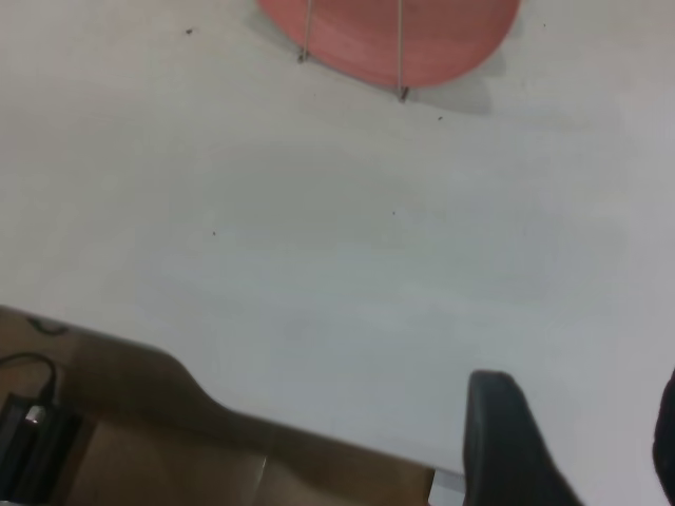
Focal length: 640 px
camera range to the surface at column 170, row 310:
42 cm
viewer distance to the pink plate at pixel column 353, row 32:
47 cm
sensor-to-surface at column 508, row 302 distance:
42 cm
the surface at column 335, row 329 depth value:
42 cm
